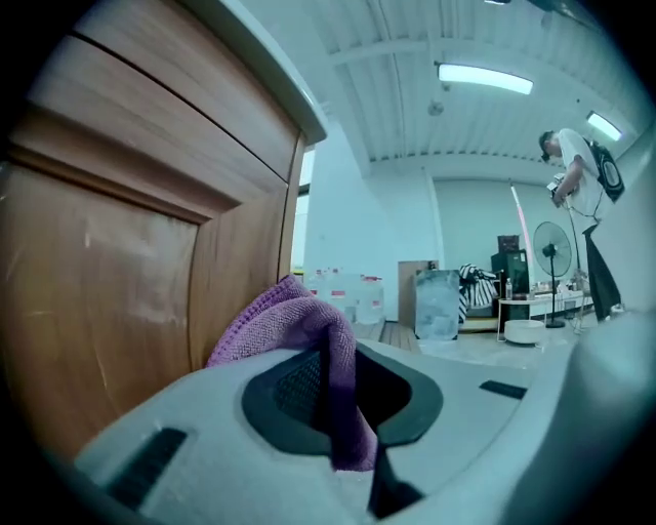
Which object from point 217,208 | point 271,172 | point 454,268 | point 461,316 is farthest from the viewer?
point 454,268

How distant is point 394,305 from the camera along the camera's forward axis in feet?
7.274

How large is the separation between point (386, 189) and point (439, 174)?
101.4 centimetres

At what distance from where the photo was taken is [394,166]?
2.512 metres

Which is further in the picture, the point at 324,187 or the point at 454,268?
the point at 324,187

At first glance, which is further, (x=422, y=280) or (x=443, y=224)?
(x=443, y=224)

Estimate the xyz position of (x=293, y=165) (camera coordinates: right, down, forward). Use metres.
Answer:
(-0.034, -0.082, 0.115)

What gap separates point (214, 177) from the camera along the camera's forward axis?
58 mm

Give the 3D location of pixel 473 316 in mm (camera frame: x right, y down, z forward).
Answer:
(1797, 684, 1564)

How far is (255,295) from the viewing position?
103 millimetres

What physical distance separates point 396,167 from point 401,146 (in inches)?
16.12

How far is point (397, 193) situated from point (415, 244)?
0.964 m

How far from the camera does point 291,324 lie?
0.085m

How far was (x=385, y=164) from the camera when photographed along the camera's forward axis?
2575 mm

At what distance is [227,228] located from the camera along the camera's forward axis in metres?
0.068

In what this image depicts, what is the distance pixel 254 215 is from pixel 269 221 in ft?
0.036

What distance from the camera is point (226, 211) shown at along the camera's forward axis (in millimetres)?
67
